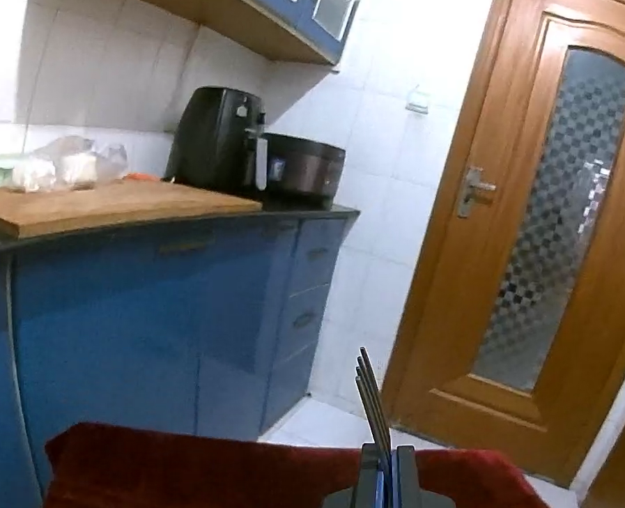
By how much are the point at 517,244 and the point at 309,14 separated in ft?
3.397

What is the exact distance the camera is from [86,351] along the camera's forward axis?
2.034ft

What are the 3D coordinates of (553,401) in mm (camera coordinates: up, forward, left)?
(-516, 1318, -872)

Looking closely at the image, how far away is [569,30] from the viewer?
3.926 feet

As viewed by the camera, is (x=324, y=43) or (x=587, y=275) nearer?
(x=587, y=275)

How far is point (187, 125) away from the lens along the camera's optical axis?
1134 mm

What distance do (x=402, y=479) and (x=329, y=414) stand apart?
1654 millimetres

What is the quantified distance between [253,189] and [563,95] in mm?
1068

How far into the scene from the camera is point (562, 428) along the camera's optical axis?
130.3 centimetres

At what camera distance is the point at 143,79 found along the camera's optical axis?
114.4 centimetres

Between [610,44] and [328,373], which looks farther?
[328,373]

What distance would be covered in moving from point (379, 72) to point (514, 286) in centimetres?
91.9

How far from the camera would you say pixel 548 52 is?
4.068ft

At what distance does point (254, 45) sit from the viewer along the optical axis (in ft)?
4.765

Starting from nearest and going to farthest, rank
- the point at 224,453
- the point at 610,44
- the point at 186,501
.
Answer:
the point at 186,501
the point at 224,453
the point at 610,44

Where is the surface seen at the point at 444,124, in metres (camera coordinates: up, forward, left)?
(0.470, 1.418, -0.439)

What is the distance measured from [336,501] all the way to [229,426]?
3.846 ft

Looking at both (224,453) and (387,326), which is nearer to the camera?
(224,453)

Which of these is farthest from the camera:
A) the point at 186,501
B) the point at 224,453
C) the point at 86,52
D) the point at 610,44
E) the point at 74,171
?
the point at 610,44

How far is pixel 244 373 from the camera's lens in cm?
117.0

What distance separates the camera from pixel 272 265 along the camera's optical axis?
115.8 centimetres

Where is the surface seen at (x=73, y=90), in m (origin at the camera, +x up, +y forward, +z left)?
(0.451, 0.942, 0.630)

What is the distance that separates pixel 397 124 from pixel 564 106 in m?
0.594
